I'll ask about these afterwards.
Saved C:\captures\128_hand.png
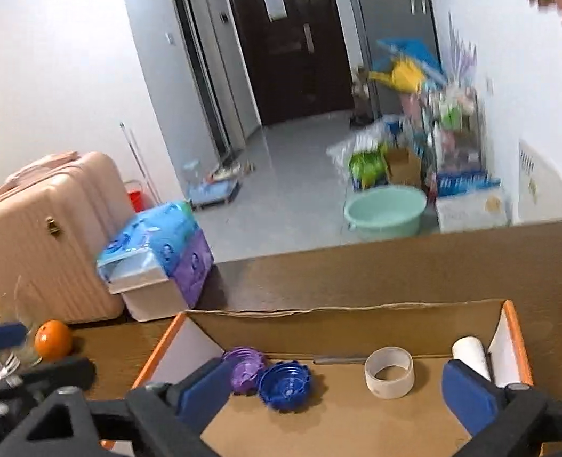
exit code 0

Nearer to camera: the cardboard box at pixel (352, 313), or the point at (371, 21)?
The cardboard box at pixel (352, 313).
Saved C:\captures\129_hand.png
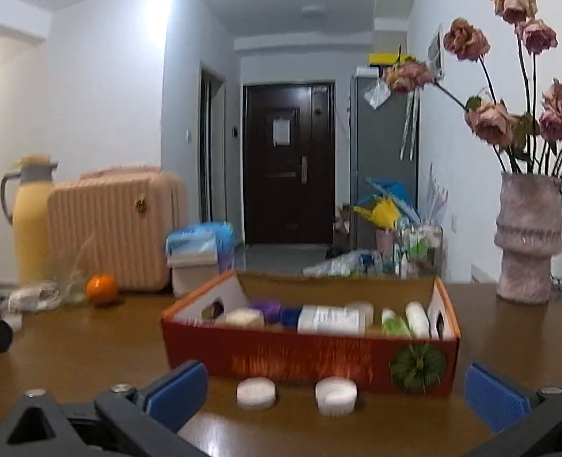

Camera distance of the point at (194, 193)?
369.8 cm.
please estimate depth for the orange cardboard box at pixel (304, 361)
38.9 cm.
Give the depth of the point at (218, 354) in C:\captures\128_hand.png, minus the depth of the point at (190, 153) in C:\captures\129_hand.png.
-316.8 cm.
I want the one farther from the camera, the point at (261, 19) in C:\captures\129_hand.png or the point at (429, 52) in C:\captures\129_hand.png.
The point at (261, 19) in C:\captures\129_hand.png.
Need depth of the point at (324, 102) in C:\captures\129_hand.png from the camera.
482.8 cm.
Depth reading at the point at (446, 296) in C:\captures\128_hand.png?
42.1 cm.
